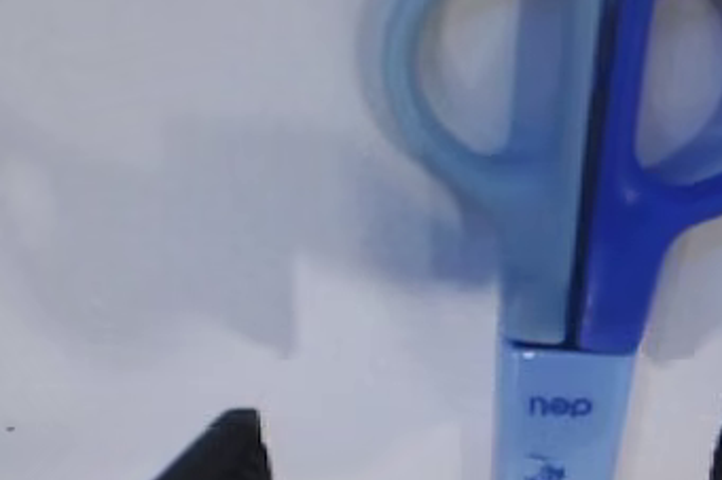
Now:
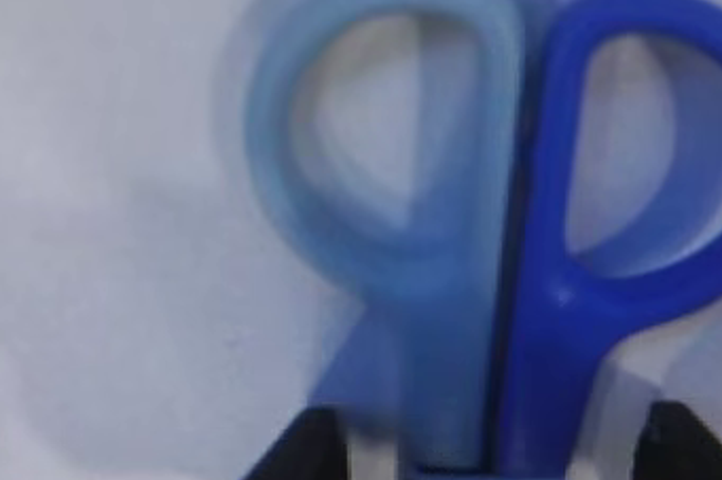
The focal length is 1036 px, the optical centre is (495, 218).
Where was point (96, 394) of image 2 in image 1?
[255, 284]
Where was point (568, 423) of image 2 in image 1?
[638, 306]
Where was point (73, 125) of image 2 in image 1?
[247, 59]
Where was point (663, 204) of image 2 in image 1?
[718, 122]
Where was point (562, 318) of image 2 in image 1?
[633, 213]
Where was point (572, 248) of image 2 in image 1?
[642, 160]
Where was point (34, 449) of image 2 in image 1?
[204, 331]
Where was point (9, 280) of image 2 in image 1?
[192, 186]
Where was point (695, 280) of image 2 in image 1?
out of view
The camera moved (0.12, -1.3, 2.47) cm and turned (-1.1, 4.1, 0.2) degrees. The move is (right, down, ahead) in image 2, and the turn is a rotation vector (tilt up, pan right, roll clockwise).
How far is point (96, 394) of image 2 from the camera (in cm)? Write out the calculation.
Match in image 1: (255, 284)
Lens distortion: small
With the camera's turn undone = (255, 284) rotated by (1.1, -4.1, -0.2) degrees = (176, 266)
Parallax in y = 266 - 394 = -128 px
Pixels from centre = 266 - 218 = 48 px
Depth = (focal length * move down - pixels from centre * move ahead) / parallax = (1036 * (-1.3) - 48 * 2.47) / (-128) = (-1346.8 - 118.56) / (-128) = -1465.36 / (-128) = 11.4 cm
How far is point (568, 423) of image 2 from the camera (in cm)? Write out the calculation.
Match in image 1: (638, 306)
Lens distortion: small
With the camera's turn undone = (638, 306) rotated by (1.1, -4.1, -0.2) degrees = (563, 285)
Parallax in y = 285 - 423 = -138 px
Pixels from centre = 285 - 218 = 67 px
Depth = (focal length * move down - pixels from centre * move ahead) / parallax = (1036 * (-1.3) - 67 * 2.47) / (-138) = (-1346.8 - 165.49) / (-138) = -1512.29 / (-138) = 11.0 cm
